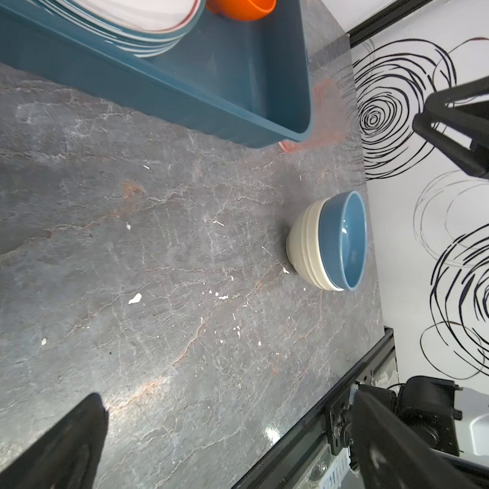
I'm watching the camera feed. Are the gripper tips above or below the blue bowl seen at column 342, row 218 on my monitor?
Below.
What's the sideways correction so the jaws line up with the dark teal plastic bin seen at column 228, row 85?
Right 3 millimeters.
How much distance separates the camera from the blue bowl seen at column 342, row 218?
Approx. 305 millimeters.
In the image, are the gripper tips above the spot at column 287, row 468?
Yes.
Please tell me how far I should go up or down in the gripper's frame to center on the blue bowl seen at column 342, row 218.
Down 20 millimeters.
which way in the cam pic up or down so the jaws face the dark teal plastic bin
Up.
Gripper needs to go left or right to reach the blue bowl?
Right.
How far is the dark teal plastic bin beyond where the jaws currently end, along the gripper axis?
Approx. 304 millimeters.
